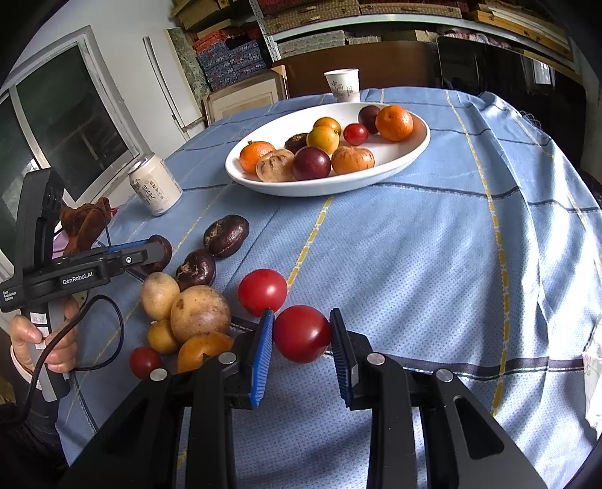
<question>Need depth of the can @ (153, 182) from the camera. Roughly is fine.</question>
<answer>276 mm</answer>
<question>For this image, determine the depth of the red tomato @ (301, 331). Roughly is fine.</question>
<answer>106 mm</answer>
<question>With the gripper opened to 69 mm, will the red tomato @ (301, 331) fit between the fingers? (Y/N)</question>
<answer>Y</answer>
<question>Distance of the orange @ (394, 121) relative to the can @ (153, 182)? Roughly is fine.</question>
<answer>334 mm</answer>
